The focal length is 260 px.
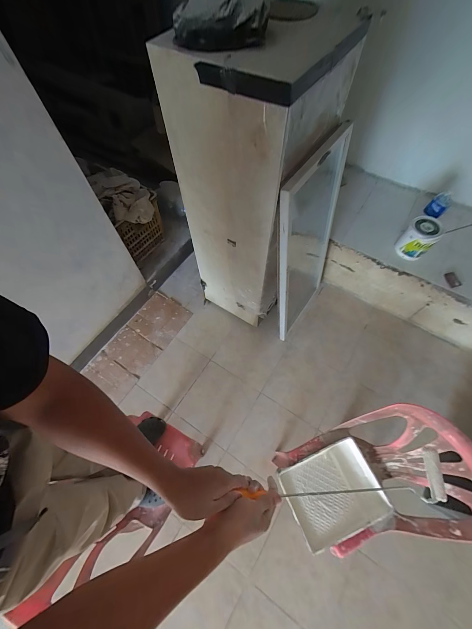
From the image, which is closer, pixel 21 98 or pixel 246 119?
pixel 246 119

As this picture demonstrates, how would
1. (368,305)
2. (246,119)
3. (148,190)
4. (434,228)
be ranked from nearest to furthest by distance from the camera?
(246,119), (434,228), (148,190), (368,305)

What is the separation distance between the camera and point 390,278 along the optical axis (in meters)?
1.608

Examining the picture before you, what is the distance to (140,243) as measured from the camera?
5.622ft

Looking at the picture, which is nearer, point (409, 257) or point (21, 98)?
point (21, 98)

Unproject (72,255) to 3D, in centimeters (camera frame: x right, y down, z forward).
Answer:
(-81.2, -29.6, 127.7)

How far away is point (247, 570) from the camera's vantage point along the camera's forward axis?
1.211 m

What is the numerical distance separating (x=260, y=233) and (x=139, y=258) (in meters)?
1.025

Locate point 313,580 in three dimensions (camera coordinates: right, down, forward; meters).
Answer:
(0.357, 1.236, 1.188)

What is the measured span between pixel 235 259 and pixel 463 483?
116.2 cm

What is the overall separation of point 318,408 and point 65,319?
1.560 metres

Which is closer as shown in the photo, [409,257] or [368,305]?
[409,257]

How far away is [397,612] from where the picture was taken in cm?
114.4

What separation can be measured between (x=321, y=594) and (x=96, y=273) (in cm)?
192.9

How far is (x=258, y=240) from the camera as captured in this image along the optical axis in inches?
44.50

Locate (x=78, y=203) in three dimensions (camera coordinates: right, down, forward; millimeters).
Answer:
(-671, -476, 1094)

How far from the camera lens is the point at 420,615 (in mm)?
1137

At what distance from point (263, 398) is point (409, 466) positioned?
792mm

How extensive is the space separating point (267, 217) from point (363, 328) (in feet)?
3.828

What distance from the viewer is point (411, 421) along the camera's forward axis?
85.4 cm

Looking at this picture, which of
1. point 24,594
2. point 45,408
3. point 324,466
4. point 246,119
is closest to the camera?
point 45,408

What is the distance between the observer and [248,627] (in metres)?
1.118

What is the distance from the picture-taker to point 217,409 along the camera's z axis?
5.108 ft
